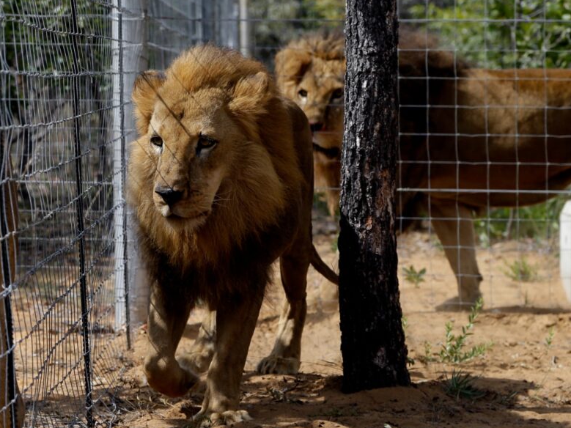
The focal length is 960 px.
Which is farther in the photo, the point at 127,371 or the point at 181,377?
the point at 127,371

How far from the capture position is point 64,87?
4.24 meters

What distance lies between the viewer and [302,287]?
5448 millimetres

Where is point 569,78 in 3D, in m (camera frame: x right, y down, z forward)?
(2.13, -1.02, 7.35)

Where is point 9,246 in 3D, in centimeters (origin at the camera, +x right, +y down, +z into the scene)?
(-102, 12, 354)

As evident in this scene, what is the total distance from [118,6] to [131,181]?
1.18 metres

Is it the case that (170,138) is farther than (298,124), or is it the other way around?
(298,124)

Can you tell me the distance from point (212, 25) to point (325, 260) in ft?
8.61

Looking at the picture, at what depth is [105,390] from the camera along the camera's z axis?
4.85 meters

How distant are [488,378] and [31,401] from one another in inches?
104

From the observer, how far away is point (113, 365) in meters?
5.48

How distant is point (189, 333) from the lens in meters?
6.52

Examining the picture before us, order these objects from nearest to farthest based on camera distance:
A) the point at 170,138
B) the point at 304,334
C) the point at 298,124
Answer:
the point at 170,138
the point at 298,124
the point at 304,334

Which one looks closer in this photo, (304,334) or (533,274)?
(304,334)

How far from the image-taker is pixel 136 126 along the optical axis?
15.2 feet

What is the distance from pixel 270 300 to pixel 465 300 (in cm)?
306

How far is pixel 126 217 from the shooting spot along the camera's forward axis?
5777 millimetres

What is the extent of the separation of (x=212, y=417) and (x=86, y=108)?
1550 mm

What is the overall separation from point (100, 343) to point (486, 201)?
3412 mm

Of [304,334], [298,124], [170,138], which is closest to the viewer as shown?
[170,138]

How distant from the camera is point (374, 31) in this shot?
467 centimetres

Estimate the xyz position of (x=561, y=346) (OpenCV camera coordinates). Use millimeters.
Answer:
(1843, 883, 6509)

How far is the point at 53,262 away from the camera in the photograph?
165 inches
